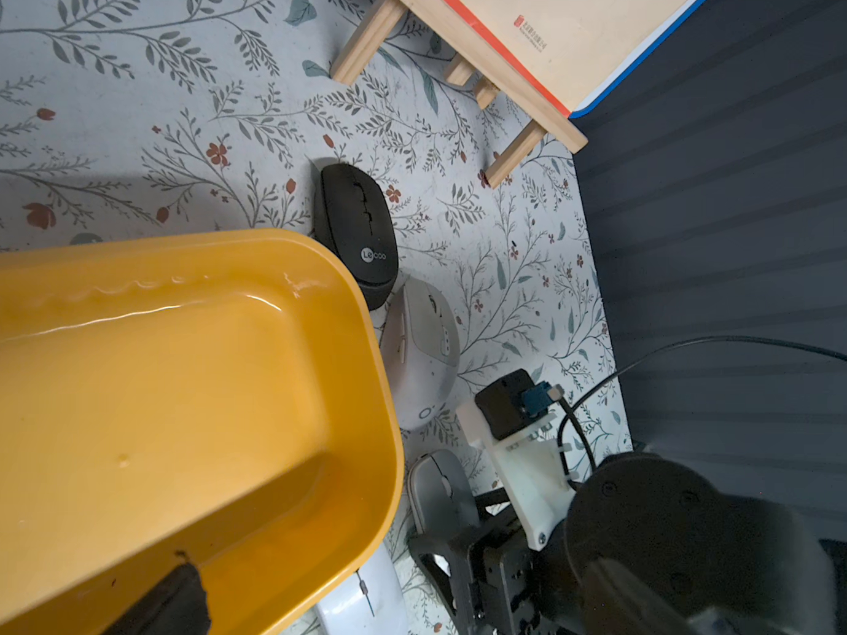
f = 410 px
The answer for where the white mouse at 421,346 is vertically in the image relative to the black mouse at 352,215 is down.
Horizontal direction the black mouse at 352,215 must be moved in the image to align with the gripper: right.
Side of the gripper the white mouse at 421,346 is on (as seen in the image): right
